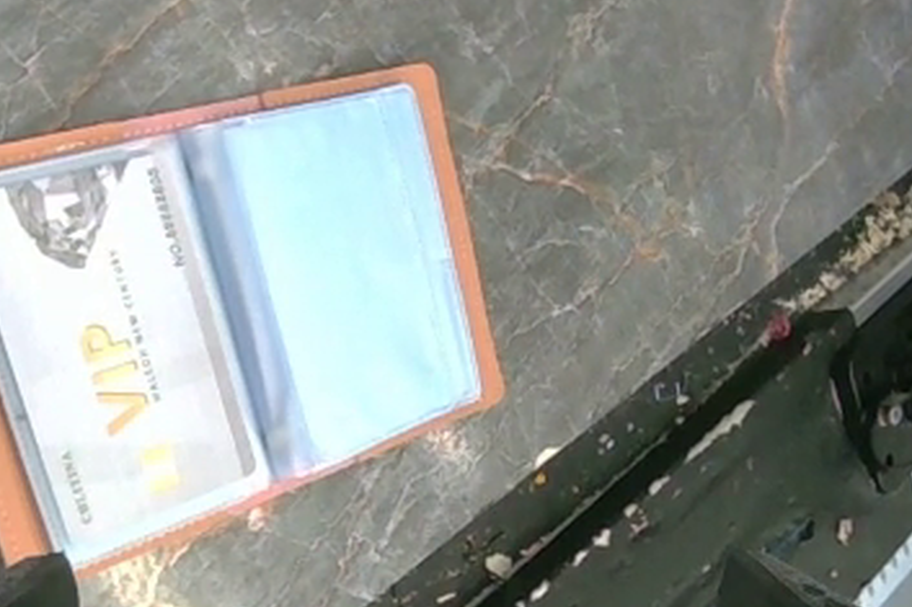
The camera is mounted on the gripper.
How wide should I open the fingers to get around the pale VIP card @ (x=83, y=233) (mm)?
about 57 millimeters
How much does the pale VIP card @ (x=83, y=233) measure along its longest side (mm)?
about 92 millimeters
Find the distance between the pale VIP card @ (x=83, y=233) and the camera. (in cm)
about 26.7 centimeters
